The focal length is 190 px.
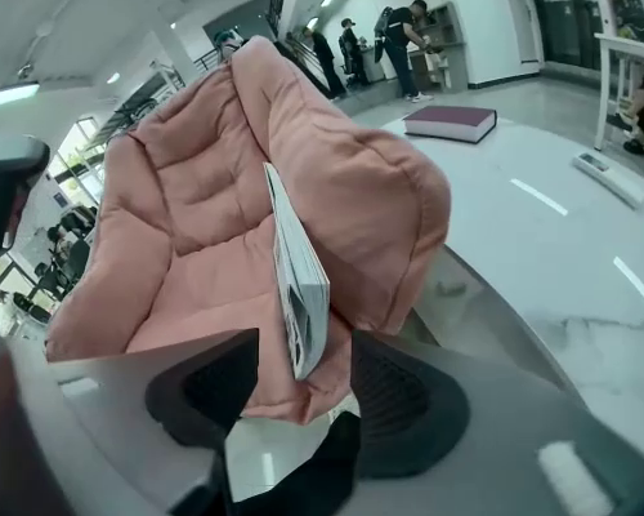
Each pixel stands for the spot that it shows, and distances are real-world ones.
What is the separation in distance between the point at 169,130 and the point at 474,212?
72.5 cm

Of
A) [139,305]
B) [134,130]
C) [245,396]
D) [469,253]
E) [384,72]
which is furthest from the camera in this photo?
[384,72]

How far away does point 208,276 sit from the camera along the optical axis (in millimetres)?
366

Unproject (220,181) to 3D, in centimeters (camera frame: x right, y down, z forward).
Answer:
(-26.3, -19.7, 44.8)

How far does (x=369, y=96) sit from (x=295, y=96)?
3.268 meters

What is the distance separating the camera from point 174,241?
434 millimetres

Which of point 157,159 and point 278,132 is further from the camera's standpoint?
point 157,159

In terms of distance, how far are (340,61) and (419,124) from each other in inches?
153.34

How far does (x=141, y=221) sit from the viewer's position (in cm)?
38.4

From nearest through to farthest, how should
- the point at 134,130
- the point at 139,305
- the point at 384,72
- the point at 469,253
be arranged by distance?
the point at 469,253, the point at 139,305, the point at 134,130, the point at 384,72

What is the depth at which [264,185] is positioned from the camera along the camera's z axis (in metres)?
0.423

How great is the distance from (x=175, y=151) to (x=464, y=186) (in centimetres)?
69.4

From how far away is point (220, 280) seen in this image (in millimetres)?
356

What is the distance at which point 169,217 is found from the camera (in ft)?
1.436

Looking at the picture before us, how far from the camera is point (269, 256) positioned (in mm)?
367

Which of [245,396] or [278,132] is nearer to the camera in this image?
[245,396]

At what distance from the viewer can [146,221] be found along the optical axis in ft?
1.302

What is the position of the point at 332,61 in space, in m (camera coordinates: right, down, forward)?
(0.274, -3.544, 2.576)

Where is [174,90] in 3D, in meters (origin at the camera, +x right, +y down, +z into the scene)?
(-1.812, -2.042, 1.530)

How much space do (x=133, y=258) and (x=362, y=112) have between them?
334.3 cm

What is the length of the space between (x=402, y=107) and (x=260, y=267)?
299.1cm

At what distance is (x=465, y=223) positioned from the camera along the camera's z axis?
0.251 meters

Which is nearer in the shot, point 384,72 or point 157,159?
point 157,159
